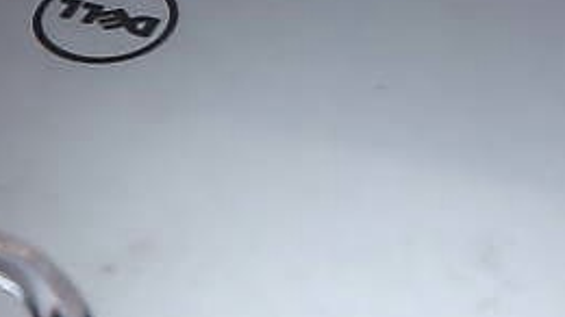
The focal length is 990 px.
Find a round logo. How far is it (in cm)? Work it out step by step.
Position in the image: (98, 20)
Edge pixels: (33, 18), (177, 18)
Apparent size = 177 - 33 = 144 px
Real size: about 4.0 cm
Depth = focal length * real size / apparent size = 990 * 4.0 / 144 = 27.5 cm
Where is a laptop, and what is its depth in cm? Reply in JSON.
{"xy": [372, 135], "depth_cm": 23.4}
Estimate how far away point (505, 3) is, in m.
0.268
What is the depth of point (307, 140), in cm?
23.4
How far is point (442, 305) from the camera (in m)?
0.198
